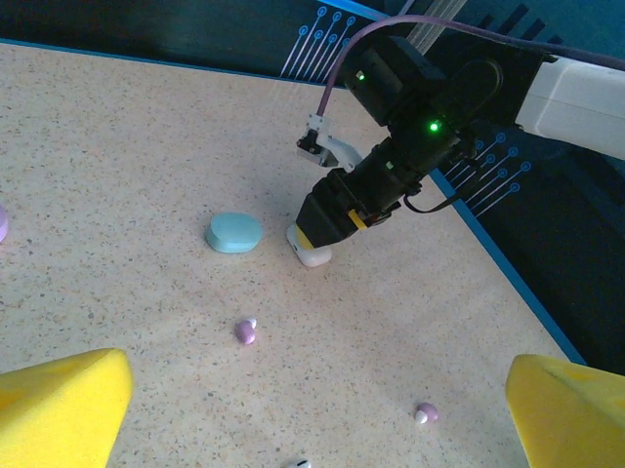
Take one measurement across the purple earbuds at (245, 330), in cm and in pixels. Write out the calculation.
True size ≈ 2.3 cm
Edges: (245, 319), (245, 344)
Size in the image = 344 - 319 = 25 px
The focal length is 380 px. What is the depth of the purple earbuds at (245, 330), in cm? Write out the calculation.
Depth = focal length × true size / size in the image = 380 × 2.3 / 25 = 35.0 cm
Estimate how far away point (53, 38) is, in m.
0.476
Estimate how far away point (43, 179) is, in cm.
35.6
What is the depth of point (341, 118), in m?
0.721
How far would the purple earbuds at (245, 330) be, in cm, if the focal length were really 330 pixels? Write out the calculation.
Depth = focal length × true size / size in the image = 330 × 2.3 / 25 = 30.4 cm
